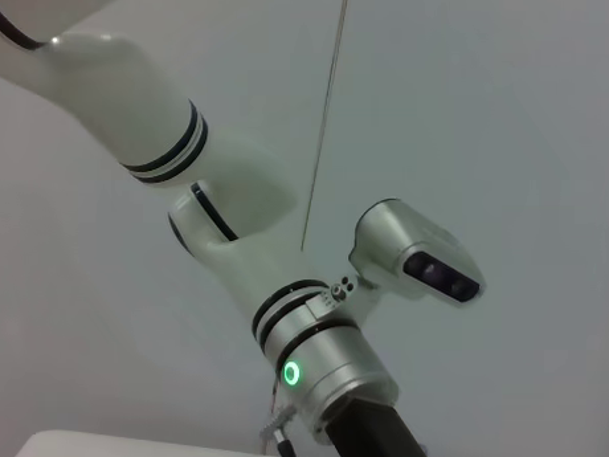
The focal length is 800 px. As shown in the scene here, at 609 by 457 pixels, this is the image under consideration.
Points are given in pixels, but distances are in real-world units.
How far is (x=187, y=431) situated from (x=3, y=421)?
0.165m

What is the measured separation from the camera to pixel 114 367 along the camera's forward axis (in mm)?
757

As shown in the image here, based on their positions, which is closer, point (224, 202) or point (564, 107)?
point (224, 202)

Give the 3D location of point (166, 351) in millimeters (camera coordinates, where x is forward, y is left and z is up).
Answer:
(761, 130, -116)

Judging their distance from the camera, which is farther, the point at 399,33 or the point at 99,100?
the point at 399,33

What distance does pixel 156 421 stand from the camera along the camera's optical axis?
76.7cm

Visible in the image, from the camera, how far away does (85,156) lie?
0.734 m

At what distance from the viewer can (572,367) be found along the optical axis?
811 millimetres

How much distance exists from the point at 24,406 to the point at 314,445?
0.898 feet

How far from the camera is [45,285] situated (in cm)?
74.2

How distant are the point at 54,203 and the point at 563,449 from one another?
1.836 feet

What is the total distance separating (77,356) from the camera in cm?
75.2

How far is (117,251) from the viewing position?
746mm

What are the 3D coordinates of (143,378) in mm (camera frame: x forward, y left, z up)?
(761, 151, -141)

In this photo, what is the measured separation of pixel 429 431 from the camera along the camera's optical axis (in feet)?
2.629

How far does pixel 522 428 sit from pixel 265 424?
26.4cm

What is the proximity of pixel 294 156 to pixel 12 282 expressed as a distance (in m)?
0.278

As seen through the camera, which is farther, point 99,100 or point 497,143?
point 497,143

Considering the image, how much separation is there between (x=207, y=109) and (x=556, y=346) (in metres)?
0.419

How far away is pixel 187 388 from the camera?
76.8 centimetres

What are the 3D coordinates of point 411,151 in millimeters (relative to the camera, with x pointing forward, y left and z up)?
(762, -102, 73)
